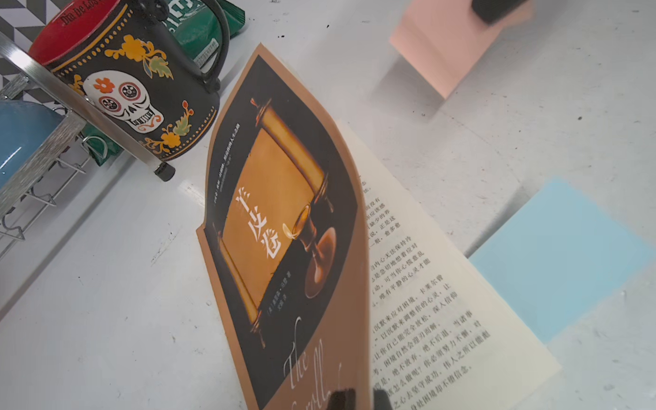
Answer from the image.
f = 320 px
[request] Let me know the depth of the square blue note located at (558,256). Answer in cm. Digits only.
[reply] 16.3
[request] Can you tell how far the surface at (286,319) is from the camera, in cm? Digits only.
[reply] 16.5
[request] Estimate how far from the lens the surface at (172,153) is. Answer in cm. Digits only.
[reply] 32.0
